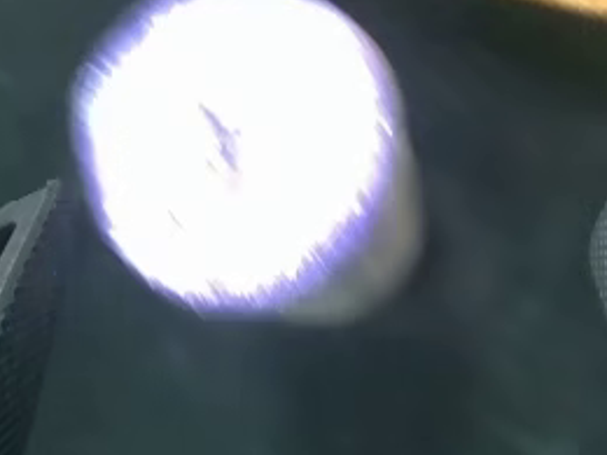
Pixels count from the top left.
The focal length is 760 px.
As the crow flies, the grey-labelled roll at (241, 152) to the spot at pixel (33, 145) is 16.6 centimetres.
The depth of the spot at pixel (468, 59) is 25.5 centimetres.
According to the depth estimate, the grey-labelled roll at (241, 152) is 14.6 centimetres from the camera.
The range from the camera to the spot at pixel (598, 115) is 24.4 centimetres.
